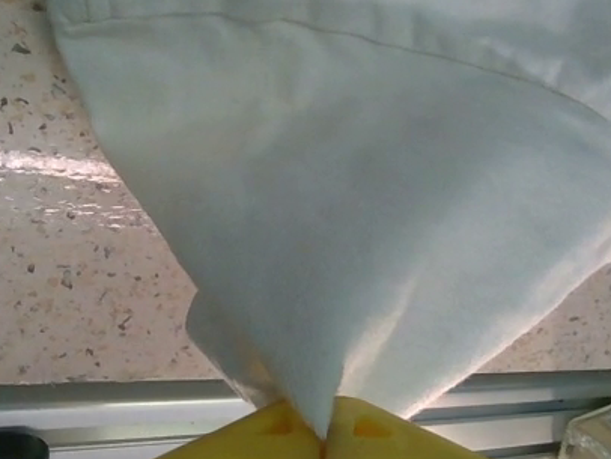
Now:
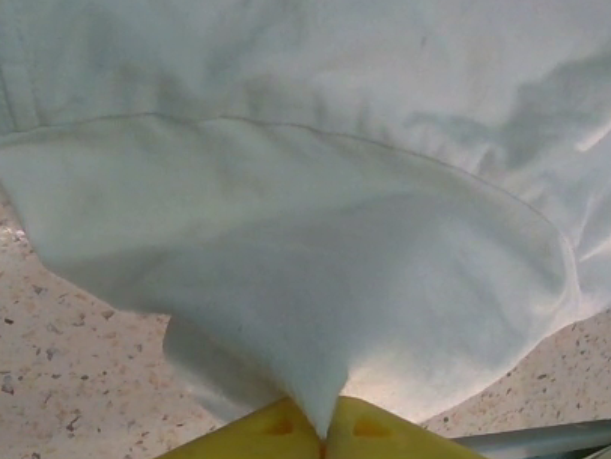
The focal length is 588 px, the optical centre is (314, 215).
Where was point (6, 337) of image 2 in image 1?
[67, 232]
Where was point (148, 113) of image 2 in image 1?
[212, 15]
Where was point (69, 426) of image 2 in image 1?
[121, 325]
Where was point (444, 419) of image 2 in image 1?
hidden
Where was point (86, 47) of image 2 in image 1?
out of view
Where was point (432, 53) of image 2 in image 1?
out of view
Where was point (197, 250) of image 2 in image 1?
[254, 156]
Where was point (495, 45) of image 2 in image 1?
out of view
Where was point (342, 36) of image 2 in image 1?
out of view
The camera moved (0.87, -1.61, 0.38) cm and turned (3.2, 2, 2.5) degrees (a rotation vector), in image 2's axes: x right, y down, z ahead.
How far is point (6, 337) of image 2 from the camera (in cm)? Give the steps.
In image 1: (67, 232)
Lens distortion: small
With the camera's turn undone = (67, 232) rotated by (-3.2, -2, -2.5) degrees = (43, 277)
Disparity in y = 277 - 337 = -60 px
Pixels from centre = 277 - 215 = 62 px
Depth = (focal length * move down - pixels from centre * move ahead) / disparity = (588 * (-1.61) - 62 * 0.38) / (-60) = (-946.68 - 23.56) / (-60) = -970.24 / (-60) = 16.2 cm
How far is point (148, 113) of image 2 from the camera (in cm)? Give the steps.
In image 1: (212, 15)
Lens distortion: small
With the camera's turn undone = (212, 15) rotated by (-3.2, -2, -2.5) degrees = (185, 55)
Disparity in y = 55 - 113 = -58 px
Pixels from centre = 55 - 215 = -160 px
Depth = (focal length * move down - pixels from centre * move ahead) / disparity = (588 * (-1.61) - (-160) * 0.38) / (-58) = (-946.68 - (-60.8)) / (-58) = -885.88 / (-58) = 15.3 cm
